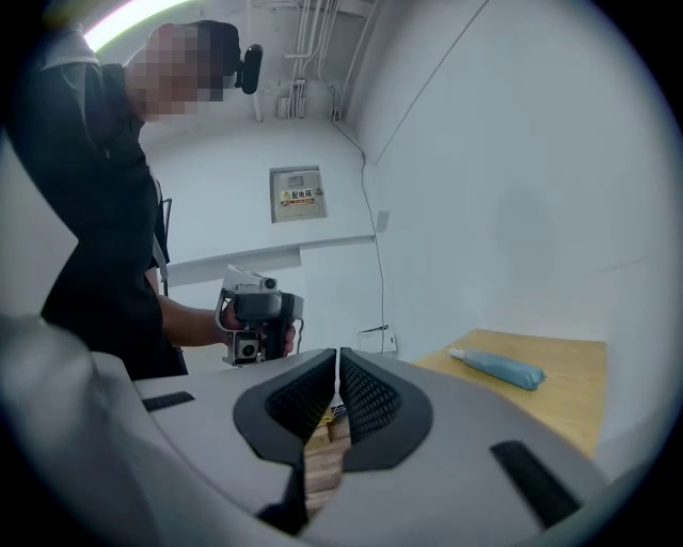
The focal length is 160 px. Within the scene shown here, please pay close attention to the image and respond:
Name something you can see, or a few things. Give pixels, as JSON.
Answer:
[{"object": "table", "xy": [571, 401]}, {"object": "umbrella", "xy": [499, 366]}]

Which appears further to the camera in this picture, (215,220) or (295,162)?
(295,162)

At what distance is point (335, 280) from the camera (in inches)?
50.75

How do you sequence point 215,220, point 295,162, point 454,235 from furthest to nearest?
1. point 295,162
2. point 215,220
3. point 454,235

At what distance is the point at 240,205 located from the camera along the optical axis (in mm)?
1172

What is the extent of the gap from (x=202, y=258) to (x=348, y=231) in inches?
47.61

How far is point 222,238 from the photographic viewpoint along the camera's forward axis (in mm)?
1108

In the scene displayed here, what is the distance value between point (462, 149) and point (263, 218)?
1.377m

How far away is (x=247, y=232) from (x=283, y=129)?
121.8 centimetres

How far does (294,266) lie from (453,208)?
1.159 metres

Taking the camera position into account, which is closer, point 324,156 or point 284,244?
point 284,244

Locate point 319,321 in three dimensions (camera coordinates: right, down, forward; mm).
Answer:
(-166, 388, 1233)

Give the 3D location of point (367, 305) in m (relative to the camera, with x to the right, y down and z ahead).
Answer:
(0.223, 0.276, 1.311)

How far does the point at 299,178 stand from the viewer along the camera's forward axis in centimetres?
133.2

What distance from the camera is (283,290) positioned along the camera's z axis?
1251mm

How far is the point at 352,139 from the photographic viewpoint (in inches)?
57.01

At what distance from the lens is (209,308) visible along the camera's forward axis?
1.110 meters

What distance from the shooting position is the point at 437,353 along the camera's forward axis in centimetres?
58.6
